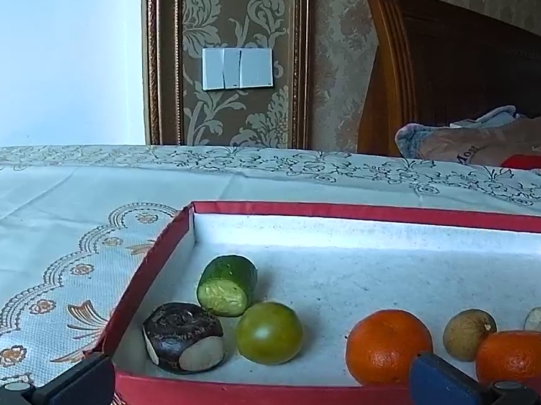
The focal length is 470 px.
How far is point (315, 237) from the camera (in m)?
0.361
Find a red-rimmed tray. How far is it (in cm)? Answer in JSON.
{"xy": [268, 400], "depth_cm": 18.9}
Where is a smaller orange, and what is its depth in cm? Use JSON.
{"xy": [515, 357], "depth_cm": 19.6}
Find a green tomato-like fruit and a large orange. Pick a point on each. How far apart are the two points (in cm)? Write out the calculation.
Green tomato-like fruit: pixel (268, 332), depth ≈ 22.9 cm
Large orange: pixel (387, 345), depth ≈ 20.9 cm
Offset across the image ≈ 5.6 cm
Depth offset = 22.9 - 20.9 = 2.0 cm
Total distance = √(offset across the image² + depth offset²) = √(5.6² + 2.0²) = 5.9 cm
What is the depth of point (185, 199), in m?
0.467
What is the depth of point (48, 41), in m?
0.769
